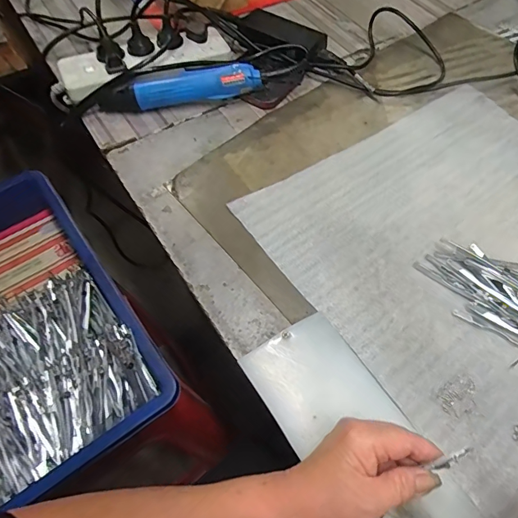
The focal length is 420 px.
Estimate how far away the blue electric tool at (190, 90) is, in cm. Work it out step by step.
Opposite edges: (96, 99), (260, 76)
Physical span across the line of sight ≈ 22.8 cm
Apparent span = √((260 - 96)² + (99 - 76)²) = 166 px
Distance from the camera = focal length × physical span / apparent span = 420 × 22.8 / 166 = 57.7 cm
